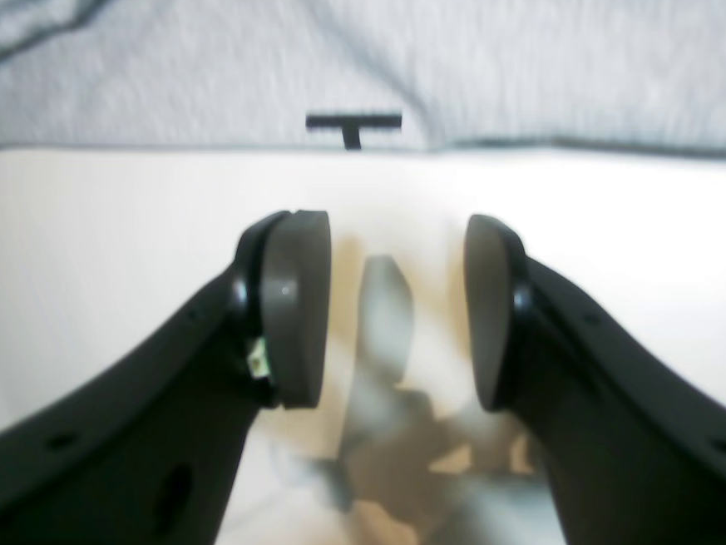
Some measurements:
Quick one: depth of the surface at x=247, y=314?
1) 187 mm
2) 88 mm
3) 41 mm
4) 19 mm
2
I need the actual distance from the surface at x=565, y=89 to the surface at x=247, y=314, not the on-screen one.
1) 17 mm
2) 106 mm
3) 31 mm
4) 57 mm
2
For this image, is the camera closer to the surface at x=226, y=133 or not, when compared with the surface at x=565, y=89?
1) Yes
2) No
2
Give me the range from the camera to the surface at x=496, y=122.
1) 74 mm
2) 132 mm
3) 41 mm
2
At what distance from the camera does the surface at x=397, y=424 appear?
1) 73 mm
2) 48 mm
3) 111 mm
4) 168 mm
4
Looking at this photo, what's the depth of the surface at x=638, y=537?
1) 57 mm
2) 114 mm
1
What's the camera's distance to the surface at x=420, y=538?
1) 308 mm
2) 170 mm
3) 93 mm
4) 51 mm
2
